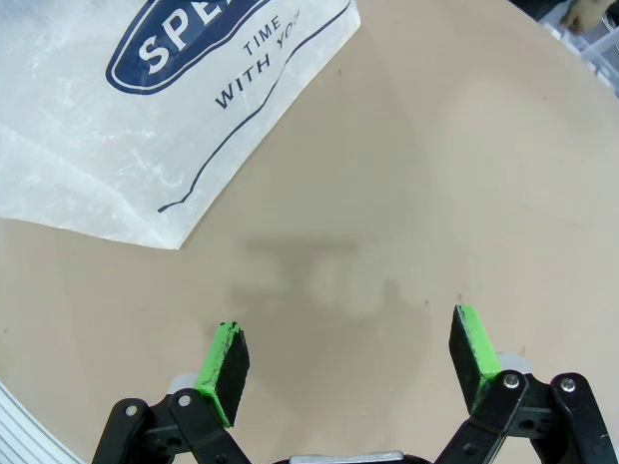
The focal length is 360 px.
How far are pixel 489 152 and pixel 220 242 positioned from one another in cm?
22.9

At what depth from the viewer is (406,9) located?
30.1 cm

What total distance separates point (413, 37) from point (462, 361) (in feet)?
0.951

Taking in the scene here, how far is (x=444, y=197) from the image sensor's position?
10.53 inches

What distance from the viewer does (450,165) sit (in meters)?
0.272

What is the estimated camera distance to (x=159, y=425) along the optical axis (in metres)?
0.088

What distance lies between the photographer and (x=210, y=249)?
10.25 inches

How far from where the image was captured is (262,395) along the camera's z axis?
9.51 inches

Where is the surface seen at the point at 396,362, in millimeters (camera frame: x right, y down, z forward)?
(63, 94, 246)

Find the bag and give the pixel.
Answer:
[141,112]

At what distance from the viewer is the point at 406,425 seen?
23.8 centimetres

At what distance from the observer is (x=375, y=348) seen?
248mm

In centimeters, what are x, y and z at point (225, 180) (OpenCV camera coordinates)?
(-6.0, -3.7, 25.2)

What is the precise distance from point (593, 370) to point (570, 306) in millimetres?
72

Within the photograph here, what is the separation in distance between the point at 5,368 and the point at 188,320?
20.6 cm
